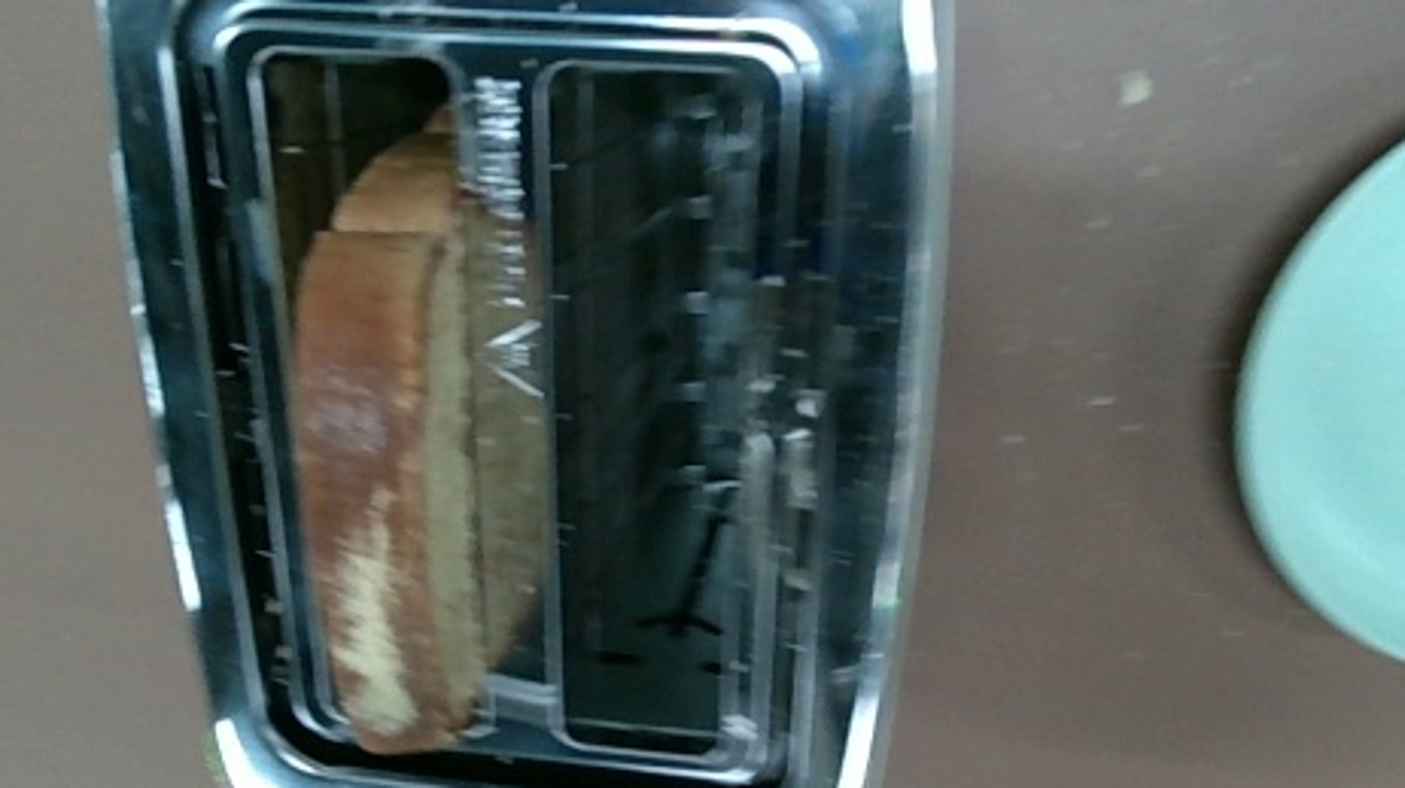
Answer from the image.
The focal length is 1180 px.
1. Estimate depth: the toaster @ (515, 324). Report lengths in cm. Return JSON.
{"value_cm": 21.8}
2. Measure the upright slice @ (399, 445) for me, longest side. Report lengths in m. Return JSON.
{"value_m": 0.112}
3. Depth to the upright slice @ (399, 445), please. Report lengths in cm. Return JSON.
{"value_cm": 18.0}
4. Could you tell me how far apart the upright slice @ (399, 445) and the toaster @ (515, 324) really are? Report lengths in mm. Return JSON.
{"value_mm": 46}
